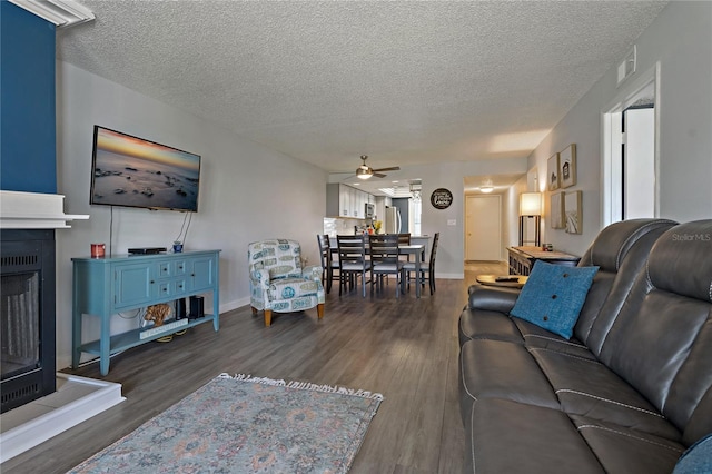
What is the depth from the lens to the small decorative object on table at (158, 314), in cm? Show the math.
Opposite edges: (143, 314), (169, 314)
Real size parallel to the image plane ≈ 23.7 cm
Apparent size = 169 - 143 = 26 px
Focal length ≈ 340 px
Depth = focal length × real size / apparent size = 340 × 23.7 / 26 = 309.9 cm
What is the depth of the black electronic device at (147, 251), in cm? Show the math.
Opposite edges: (127, 251), (166, 250)
Real size parallel to the image plane ≈ 35.9 cm
Apparent size = √((166 - 127)² + (251 - 250)²) = 39 px
Depth = focal length × real size / apparent size = 340 × 35.9 / 39 = 313.0 cm
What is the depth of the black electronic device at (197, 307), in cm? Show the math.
Opposite edges: (196, 295), (196, 319)
Real size parallel to the image plane ≈ 24.3 cm
Apparent size = 319 - 295 = 24 px
Depth = focal length × real size / apparent size = 340 × 24.3 / 24 = 344.2 cm
